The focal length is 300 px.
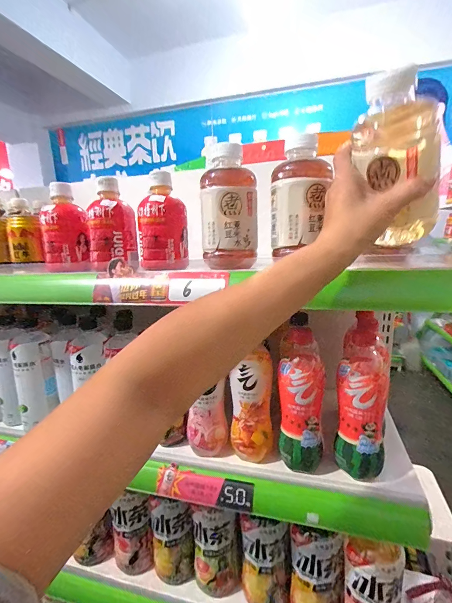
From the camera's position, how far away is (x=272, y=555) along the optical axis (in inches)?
19.96

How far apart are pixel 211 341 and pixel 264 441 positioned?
0.283 metres

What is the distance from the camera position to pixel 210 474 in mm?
454

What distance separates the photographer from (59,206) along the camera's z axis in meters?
0.480

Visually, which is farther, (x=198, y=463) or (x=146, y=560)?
(x=146, y=560)

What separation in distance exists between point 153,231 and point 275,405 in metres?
0.321

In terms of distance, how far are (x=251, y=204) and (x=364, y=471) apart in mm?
398

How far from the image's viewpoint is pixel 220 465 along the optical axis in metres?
0.456

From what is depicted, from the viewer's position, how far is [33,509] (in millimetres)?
170

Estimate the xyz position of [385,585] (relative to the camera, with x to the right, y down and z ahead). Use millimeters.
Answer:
(233, 413, 440)

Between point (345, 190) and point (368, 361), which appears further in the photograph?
point (368, 361)

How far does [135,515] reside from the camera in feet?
1.964

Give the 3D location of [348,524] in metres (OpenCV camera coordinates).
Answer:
(0.164, 0.297, 0.403)

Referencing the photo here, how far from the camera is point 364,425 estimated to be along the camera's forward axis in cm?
40.7

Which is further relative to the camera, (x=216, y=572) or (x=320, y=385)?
(x=216, y=572)

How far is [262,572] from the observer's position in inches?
20.43

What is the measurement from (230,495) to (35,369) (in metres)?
0.421

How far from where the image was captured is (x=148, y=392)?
22.6 centimetres

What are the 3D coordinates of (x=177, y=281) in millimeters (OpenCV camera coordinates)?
(-62, -26, 390)

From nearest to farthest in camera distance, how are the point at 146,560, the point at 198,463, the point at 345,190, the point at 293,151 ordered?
1. the point at 345,190
2. the point at 293,151
3. the point at 198,463
4. the point at 146,560

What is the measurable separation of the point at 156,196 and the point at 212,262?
0.121 meters

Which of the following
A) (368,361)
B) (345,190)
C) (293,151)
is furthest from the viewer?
(368,361)

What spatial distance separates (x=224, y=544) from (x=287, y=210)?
58.4 centimetres
